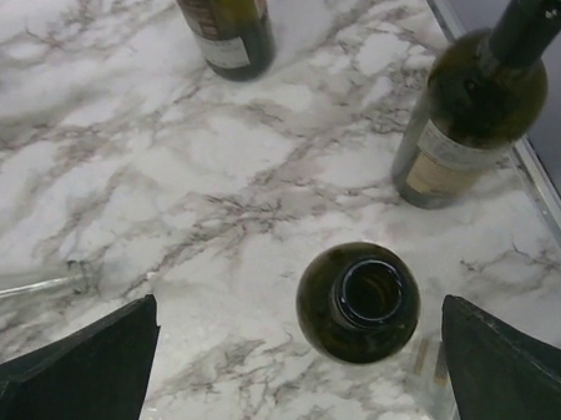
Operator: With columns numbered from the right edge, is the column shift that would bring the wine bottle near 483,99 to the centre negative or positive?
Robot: Positive
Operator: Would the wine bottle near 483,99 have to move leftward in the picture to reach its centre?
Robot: Yes
